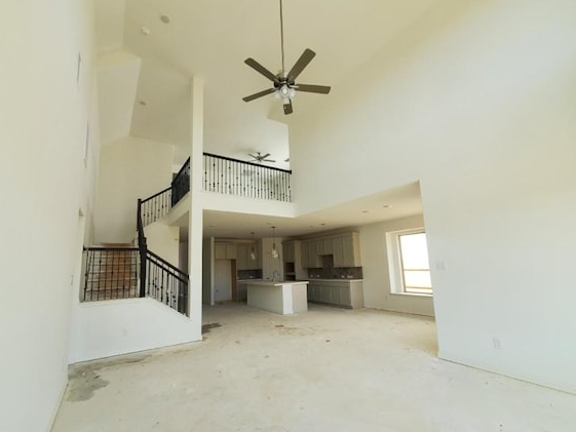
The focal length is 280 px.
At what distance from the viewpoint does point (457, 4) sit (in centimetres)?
411

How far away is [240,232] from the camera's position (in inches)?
363

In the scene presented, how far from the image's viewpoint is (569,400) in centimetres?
264

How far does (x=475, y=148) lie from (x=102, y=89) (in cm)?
674

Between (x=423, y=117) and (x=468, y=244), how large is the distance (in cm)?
203

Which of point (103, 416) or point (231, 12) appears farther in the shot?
point (231, 12)

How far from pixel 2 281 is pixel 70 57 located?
2.42 metres

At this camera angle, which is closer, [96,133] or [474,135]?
[474,135]

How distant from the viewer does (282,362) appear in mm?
3750

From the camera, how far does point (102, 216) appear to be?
7582 mm

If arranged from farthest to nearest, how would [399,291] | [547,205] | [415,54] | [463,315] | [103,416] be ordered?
[399,291] → [415,54] → [463,315] → [547,205] → [103,416]

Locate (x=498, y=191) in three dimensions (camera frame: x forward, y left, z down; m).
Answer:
(3.42, -2.56, -0.29)

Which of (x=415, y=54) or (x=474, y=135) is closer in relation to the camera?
(x=474, y=135)

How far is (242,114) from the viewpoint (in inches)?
295

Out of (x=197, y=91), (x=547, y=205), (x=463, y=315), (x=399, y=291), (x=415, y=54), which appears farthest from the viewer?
(x=399, y=291)

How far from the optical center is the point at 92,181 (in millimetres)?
6004

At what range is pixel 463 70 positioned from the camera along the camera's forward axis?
12.8ft

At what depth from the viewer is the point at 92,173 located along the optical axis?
5851 mm

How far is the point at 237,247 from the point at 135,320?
6530 mm

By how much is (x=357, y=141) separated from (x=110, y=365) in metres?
5.53

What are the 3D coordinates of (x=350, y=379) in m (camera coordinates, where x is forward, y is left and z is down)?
(3.19, -0.73, 1.92)

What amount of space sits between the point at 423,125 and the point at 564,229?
7.25 feet

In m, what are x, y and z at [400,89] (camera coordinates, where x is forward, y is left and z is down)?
(4.77, -1.89, -2.11)
